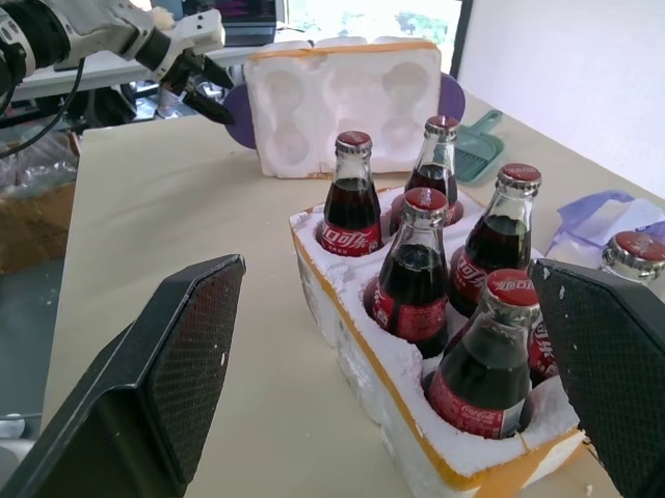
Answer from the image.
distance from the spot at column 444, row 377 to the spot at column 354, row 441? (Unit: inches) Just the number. 4.6
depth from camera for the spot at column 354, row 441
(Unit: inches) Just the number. 12.3
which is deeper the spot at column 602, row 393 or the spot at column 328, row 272 spot at column 328, row 272
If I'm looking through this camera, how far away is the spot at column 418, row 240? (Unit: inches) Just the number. 10.0
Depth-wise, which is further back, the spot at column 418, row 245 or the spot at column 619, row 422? spot at column 418, row 245
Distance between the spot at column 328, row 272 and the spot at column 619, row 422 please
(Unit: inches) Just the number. 10.0
